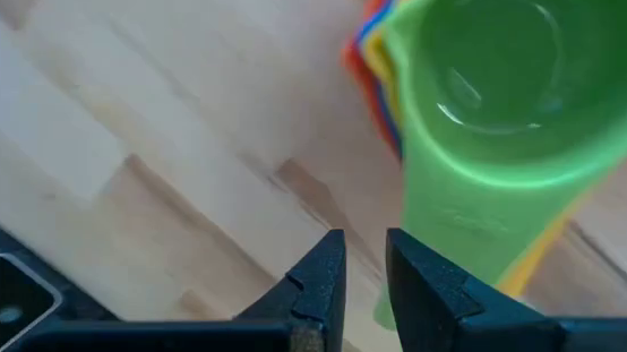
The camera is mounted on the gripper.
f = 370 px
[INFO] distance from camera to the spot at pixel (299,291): 66 millimeters
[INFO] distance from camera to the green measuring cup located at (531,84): 140 millimeters
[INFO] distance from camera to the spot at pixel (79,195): 199 millimeters
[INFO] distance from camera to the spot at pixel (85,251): 211 millimeters
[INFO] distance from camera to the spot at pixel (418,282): 75 millimeters
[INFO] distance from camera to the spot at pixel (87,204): 200 millimeters
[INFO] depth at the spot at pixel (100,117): 183 millimeters
